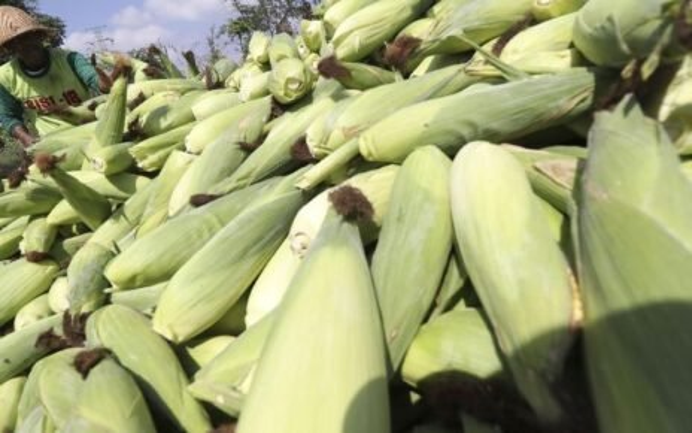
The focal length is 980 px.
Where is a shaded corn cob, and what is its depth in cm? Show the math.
Pixel: (515, 268)
Edge pixels: (476, 142), (557, 420)
Size in pixels = √((557 - 476)² + (420 - 142)²) = 290 px
Physical size ≈ 22.0 cm
Depth = focal length · physical size / size in pixels = 980 · 22.0 / 290 = 74.3 cm
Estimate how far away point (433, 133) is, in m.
0.896
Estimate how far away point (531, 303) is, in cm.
71.9
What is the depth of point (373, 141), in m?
0.926
